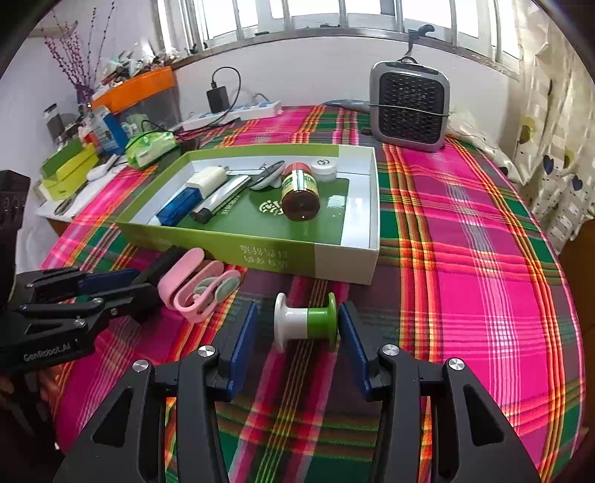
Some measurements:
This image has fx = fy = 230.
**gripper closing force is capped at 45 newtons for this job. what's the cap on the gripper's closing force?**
the closing force is capped at 45 newtons.

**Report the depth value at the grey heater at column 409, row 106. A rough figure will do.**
24cm

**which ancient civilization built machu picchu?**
machu picchu was built by the inca.

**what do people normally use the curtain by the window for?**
blocking light and giving privacy

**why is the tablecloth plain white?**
it isn't, it's colourful plaid

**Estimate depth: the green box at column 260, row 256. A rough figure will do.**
15cm

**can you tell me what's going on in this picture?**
black gripper jaws are reaching toward a small green and white spool-shaped object on a table with a bright plaid cloth, with an open box of small items behind it.

